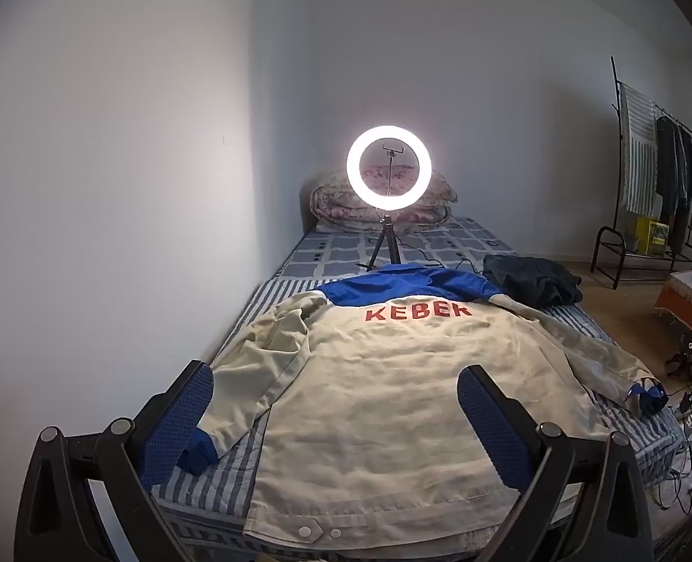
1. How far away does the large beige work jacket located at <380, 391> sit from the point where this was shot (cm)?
50.3 cm.
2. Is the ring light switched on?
Yes
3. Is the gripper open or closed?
It is open
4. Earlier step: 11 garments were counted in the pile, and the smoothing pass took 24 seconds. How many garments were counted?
11 garments
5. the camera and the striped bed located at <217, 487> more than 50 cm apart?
No.
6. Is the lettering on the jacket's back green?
Red
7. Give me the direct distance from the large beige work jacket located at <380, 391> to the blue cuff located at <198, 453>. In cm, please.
32.7 cm.
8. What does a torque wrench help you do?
It helps you tighten a bolt or nut to a set torque.
